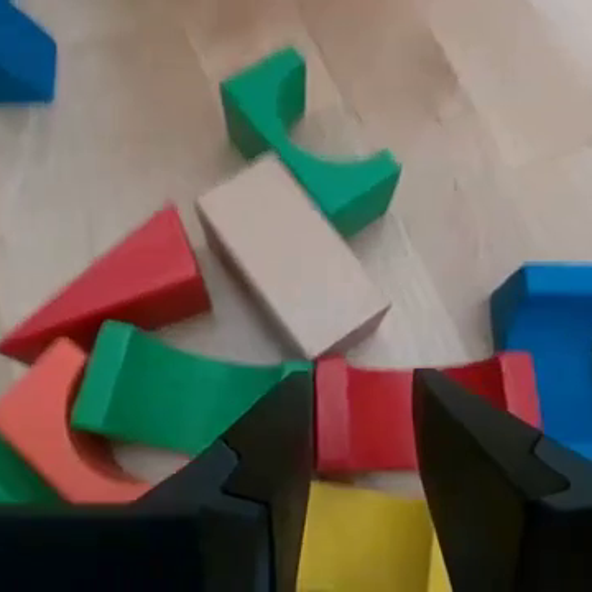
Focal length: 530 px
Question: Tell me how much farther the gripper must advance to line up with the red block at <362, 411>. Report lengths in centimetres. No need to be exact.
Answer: 4 centimetres

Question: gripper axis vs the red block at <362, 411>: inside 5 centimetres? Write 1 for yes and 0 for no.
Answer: 1

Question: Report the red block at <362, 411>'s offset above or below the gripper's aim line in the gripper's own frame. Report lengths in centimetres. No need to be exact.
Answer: down 3 centimetres

